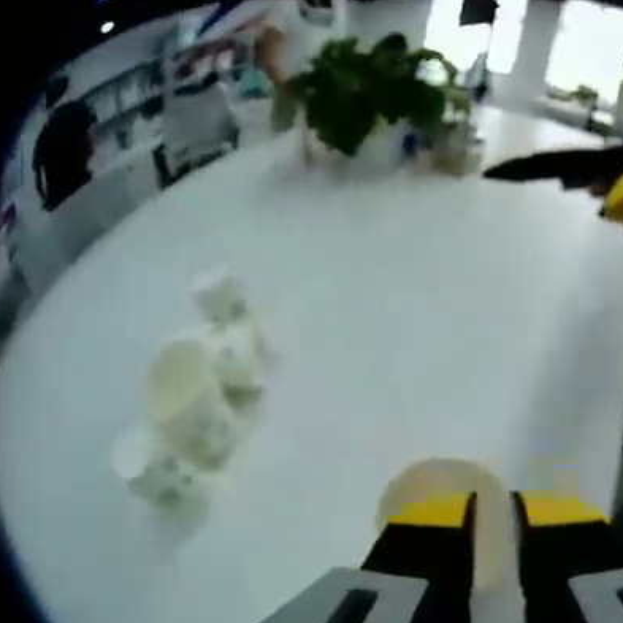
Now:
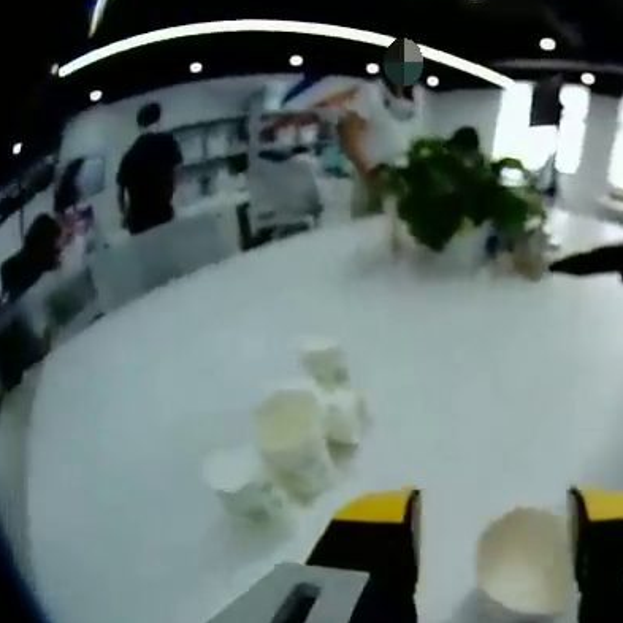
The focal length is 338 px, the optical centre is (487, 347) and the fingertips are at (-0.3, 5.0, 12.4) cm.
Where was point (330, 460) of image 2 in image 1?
[231, 411]
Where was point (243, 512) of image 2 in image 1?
[154, 499]
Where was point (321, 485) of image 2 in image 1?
[225, 443]
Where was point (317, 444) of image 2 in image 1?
[210, 399]
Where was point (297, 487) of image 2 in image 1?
[203, 452]
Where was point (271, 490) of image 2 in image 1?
[177, 465]
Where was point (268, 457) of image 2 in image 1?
[164, 427]
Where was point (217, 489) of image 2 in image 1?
[126, 476]
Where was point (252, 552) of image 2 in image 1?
[169, 538]
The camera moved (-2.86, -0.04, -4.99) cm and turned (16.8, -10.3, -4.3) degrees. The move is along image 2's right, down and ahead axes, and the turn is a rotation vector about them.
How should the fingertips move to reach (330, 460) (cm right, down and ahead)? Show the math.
In image 1: (231, 411)
Lens distortion: too large to triangulate
Depth by eye ≈ 28.2 cm
Right of the camera ≈ -14.8 cm
Down from the camera ≈ 10.7 cm
From the fingertips = (right, down, depth) − fingertips = (-14.8, 10.7, 28.2) − (-0.3, 5.0, 12.4) = (-14.5, 5.7, 15.8) cm
Would closing now pinch that exact spot? no
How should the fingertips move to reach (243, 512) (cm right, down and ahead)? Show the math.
In image 1: (154, 499)
Lens distortion: large, but it has little effect on this depth
With the camera's turn undone = (154, 499) rotated by (-16.8, 10.3, 4.3) degrees = (201, 576)
Shift in y = 576 − 512 = 64 px
Pixels from centre = 576 − 347 = 229 px
Depth = (focal length × move down − pixels from centre × move ahead) / shift = (338 × (-0.04) − 229 × (-4.99)) / 64 = (-13.52 − (-1142.71)) / 64 = 1129.19 / 64 = 17.6 cm
Right of the camera ≈ -17.8 cm
Down from the camera ≈ 12.0 cm
From the fingertips = (right, down, depth) − fingertips = (-17.8, 12.0, 17.6) − (-0.3, 5.0, 12.4) = (-17.5, 7.0, 5.2) cm
Would closing now pinch that exact spot? no
